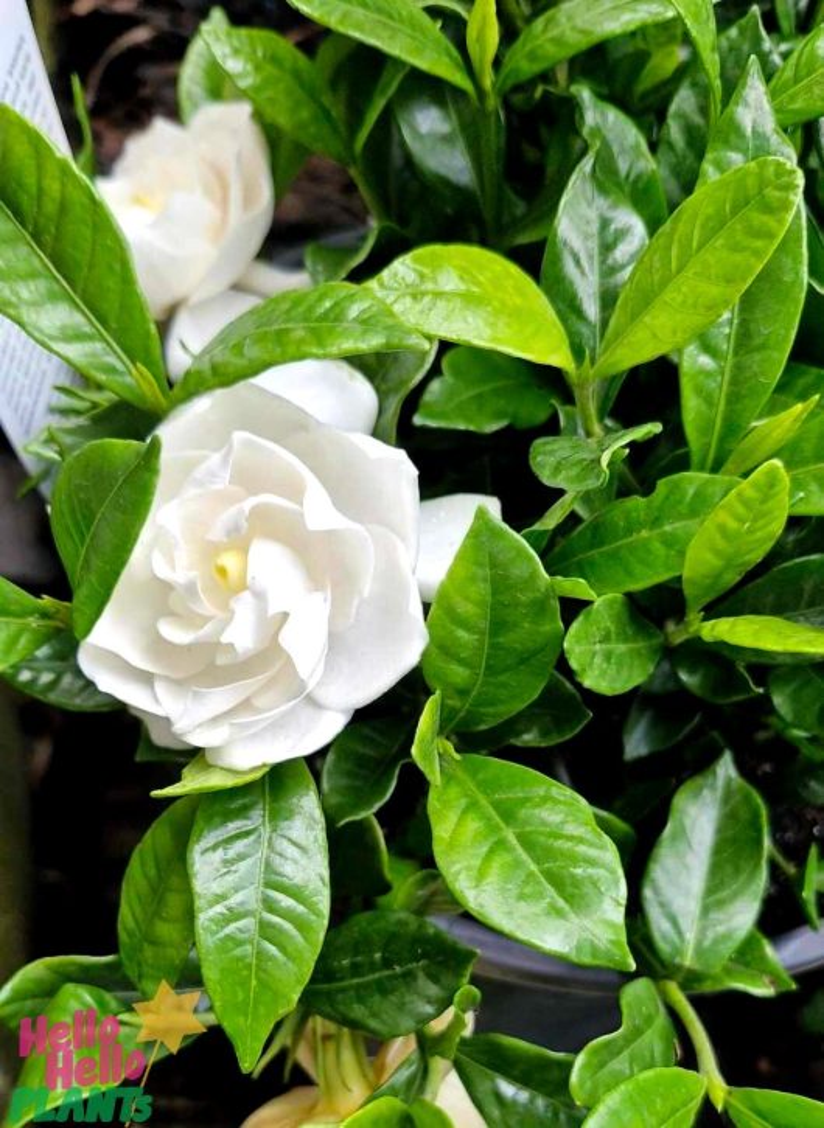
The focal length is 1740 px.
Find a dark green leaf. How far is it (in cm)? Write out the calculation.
Pixel: (258, 900)
Opposite edges: (246, 1071), (277, 766)
Size in pixels = sqrt((277 - 246)^2 + (1071 - 766)^2) = 307 px
Physical size: about 6.3 cm
Depth = focal length * physical size / size in pixels = 1740 * 6.3 / 307 = 35.7 cm
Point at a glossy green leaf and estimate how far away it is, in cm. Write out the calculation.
Pixel: (771, 299)
Opposite edges: (715, 466), (756, 59)
Size in pixels = sqrt((756 - 715)^2 + (466 - 59)^2) = 409 px
Physical size: about 9.1 cm
Depth = focal length * physical size / size in pixels = 1740 * 9.1 / 409 = 38.7 cm
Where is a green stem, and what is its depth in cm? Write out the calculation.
Pixel: (697, 1040)
Opposite edges: (667, 979), (723, 1105)
Size in pixels = sqrt((723 - 667)^2 + (1105 - 979)^2) = 138 px
Physical size: about 3.2 cm
Depth = focal length * physical size / size in pixels = 1740 * 3.2 / 138 = 40.3 cm
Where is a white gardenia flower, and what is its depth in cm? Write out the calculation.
Pixel: (271, 575)
Opposite edges: (193, 746), (358, 373)
Size in pixels = sqrt((358 - 193)^2 + (746 - 373)^2) = 408 px
Physical size: about 8.5 cm
Depth = focal length * physical size / size in pixels = 1740 * 8.5 / 408 = 36.2 cm
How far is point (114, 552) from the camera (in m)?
0.34
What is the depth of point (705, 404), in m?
0.39
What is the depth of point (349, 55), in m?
0.44
